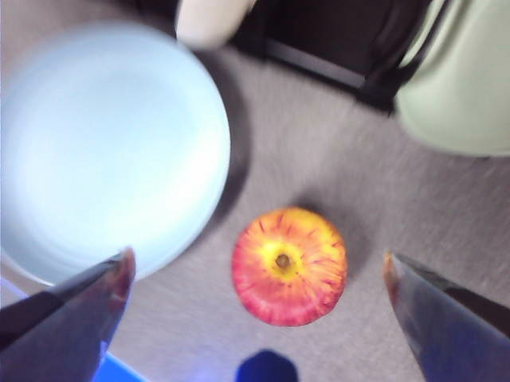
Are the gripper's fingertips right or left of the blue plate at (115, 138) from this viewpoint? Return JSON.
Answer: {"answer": "right"}
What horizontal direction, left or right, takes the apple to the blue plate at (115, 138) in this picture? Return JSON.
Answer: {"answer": "left"}
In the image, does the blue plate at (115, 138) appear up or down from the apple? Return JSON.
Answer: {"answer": "up"}
